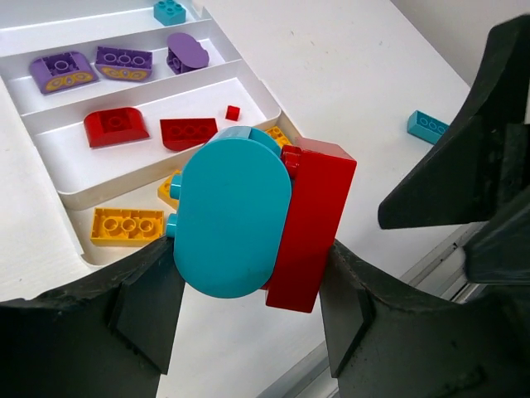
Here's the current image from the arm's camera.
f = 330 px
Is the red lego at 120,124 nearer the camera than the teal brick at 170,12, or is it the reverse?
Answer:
The red lego
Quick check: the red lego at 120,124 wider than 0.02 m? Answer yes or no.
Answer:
Yes
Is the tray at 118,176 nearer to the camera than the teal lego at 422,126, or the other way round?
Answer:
The tray
